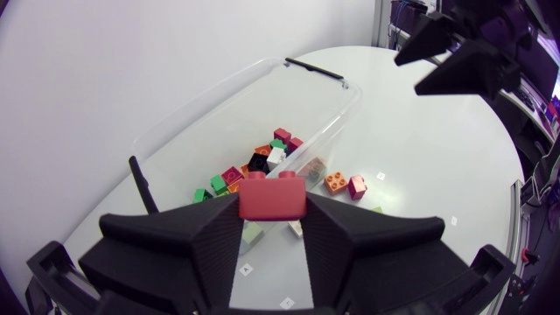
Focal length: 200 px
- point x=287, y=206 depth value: 9 cm
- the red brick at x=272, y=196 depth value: 9 cm
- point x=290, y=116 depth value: 38 cm
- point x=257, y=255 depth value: 28 cm
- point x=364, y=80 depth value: 56 cm
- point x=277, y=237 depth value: 29 cm
